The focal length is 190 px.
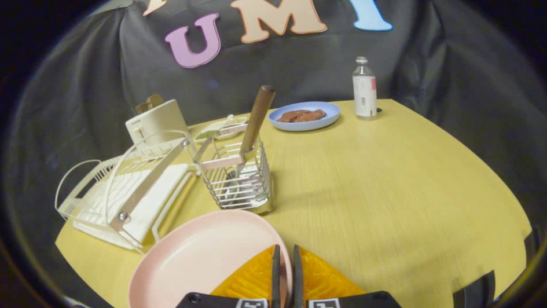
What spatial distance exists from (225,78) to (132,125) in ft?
1.558

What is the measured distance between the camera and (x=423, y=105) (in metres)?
0.599

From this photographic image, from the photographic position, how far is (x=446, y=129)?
0.607 meters

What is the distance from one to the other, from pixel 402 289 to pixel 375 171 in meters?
0.209

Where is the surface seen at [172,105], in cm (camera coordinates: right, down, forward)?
(-37.3, -21.4, 61.0)

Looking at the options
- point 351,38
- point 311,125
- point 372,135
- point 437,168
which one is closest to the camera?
point 437,168

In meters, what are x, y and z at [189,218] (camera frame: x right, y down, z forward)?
(-0.134, 0.111, 0.260)

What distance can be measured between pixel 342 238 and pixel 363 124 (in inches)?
14.01

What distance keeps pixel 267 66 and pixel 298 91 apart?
183 mm

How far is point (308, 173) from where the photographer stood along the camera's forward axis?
0.982 feet

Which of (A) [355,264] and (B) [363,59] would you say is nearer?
(A) [355,264]

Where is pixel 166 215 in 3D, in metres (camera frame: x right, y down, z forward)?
(-0.190, 0.116, 0.278)

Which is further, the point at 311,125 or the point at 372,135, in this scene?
the point at 311,125

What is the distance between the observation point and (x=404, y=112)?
482mm

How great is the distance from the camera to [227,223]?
21.0 centimetres

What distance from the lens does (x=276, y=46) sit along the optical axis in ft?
2.201

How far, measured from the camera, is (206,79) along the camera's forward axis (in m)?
0.795

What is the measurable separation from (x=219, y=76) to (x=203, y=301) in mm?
900

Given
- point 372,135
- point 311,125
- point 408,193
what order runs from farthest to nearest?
point 311,125 → point 372,135 → point 408,193

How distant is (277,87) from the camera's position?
76.7 centimetres

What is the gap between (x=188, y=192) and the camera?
1.070 ft

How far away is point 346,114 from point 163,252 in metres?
0.567
